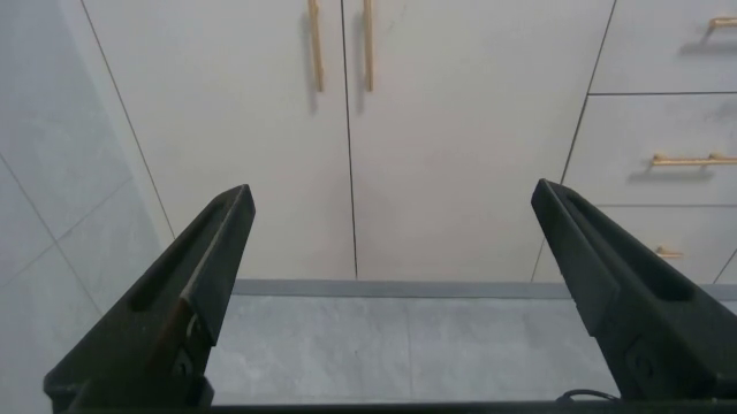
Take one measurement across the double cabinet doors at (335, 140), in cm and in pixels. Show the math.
Physical size ≈ 80.7 cm
Opposite edges: (138, 140), (571, 140)
Size in the image = 571 - 138 = 433 px
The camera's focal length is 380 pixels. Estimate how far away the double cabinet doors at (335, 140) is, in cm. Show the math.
Depth = focal length × physical size / size in the image = 380 × 80.7 / 433 = 70.8 cm
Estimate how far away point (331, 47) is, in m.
0.601
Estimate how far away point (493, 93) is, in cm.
63.3
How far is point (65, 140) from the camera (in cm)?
59.5
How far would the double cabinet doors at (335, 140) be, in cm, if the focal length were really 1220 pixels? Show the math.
Depth = focal length × physical size / size in the image = 1220 × 80.7 / 433 = 227.4 cm
